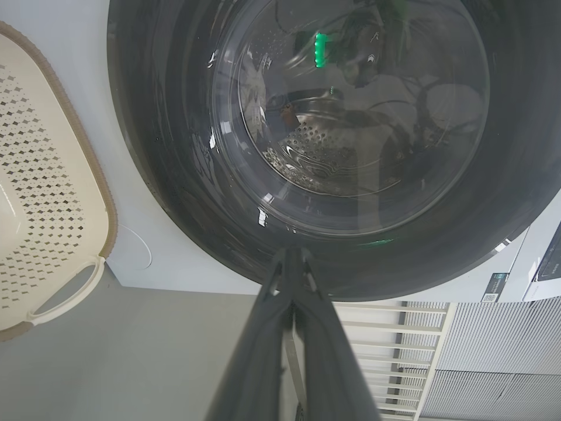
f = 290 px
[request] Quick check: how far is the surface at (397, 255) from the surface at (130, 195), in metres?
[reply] 0.374
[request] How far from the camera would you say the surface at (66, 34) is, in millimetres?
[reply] 310
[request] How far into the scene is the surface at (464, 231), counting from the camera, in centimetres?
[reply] 30.8
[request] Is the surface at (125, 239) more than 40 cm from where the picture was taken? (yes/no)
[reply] Yes
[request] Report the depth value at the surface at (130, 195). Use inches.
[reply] 16.5
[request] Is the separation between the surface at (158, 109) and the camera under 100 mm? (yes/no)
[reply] No
